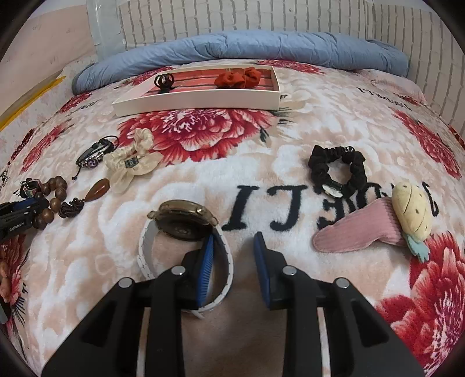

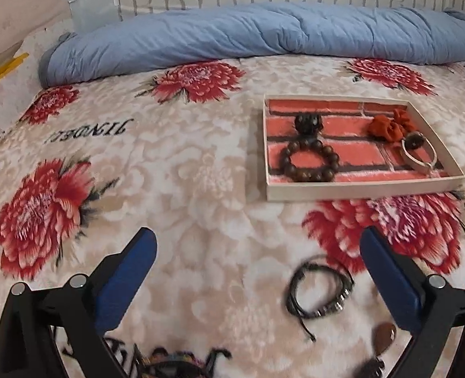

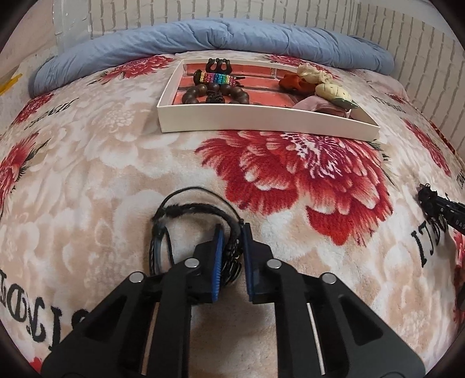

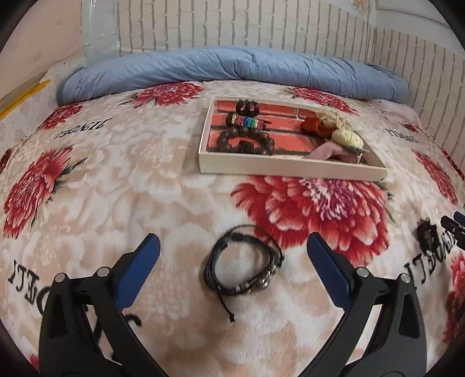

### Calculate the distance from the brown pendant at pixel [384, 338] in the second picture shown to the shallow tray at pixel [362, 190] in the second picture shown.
About 0.193 m

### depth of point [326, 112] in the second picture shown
About 0.456 m

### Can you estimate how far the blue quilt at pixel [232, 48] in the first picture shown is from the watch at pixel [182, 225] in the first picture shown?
About 0.815 m

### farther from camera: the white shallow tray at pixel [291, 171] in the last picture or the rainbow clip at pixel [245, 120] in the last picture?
The rainbow clip

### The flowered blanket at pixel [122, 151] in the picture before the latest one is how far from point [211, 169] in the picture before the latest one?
About 0.103 m

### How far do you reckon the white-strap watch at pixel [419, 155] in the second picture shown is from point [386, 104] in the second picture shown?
About 0.151 m

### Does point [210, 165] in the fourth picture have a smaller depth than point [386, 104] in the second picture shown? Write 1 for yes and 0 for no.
1

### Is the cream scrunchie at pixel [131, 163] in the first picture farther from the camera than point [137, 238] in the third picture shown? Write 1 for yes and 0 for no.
1

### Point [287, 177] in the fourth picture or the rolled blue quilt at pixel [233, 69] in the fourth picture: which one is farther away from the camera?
The rolled blue quilt at pixel [233, 69] in the fourth picture

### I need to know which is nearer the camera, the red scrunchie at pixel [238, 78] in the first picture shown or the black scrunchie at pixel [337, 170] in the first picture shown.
The black scrunchie

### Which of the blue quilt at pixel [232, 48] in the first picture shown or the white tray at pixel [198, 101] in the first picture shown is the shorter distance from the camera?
The white tray

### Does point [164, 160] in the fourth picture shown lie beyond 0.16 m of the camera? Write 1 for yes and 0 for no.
1

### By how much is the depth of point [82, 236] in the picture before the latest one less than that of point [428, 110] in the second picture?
0.322 m

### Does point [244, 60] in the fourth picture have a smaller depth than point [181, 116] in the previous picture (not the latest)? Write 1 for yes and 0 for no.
0

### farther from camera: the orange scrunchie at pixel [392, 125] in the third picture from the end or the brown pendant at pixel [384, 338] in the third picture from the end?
The orange scrunchie

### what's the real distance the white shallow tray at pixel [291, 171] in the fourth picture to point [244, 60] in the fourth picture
About 0.608 m

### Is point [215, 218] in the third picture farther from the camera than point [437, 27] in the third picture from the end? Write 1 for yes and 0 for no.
0

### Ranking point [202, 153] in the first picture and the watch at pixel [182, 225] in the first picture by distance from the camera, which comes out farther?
Point [202, 153] in the first picture

